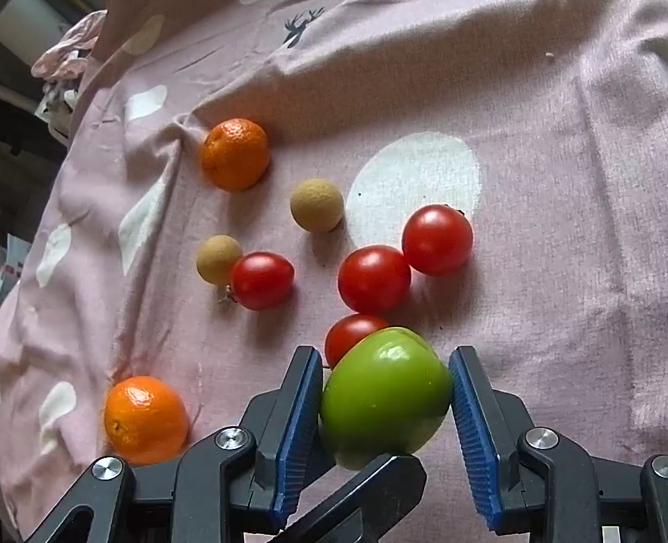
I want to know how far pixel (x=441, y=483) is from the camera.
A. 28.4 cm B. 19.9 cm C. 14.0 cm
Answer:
C. 14.0 cm
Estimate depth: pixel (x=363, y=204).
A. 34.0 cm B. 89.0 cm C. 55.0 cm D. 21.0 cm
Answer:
D. 21.0 cm
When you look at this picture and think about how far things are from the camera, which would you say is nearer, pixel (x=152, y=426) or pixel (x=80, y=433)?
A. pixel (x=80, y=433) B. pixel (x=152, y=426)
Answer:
B. pixel (x=152, y=426)
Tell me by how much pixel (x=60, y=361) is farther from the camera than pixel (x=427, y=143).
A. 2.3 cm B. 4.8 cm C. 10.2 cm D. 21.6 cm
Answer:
C. 10.2 cm
